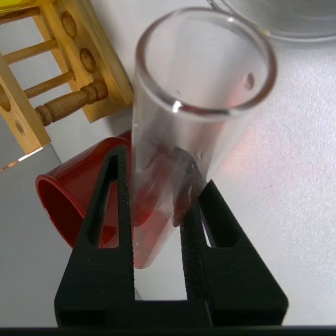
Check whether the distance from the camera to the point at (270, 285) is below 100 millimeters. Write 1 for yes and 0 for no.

1

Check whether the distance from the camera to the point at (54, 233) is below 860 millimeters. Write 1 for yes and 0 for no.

1

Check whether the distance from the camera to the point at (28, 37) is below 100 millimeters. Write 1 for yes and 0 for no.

0

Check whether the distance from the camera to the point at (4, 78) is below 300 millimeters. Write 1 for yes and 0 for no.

1

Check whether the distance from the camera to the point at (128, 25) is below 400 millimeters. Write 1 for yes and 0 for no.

1

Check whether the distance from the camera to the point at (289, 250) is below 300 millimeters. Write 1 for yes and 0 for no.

1

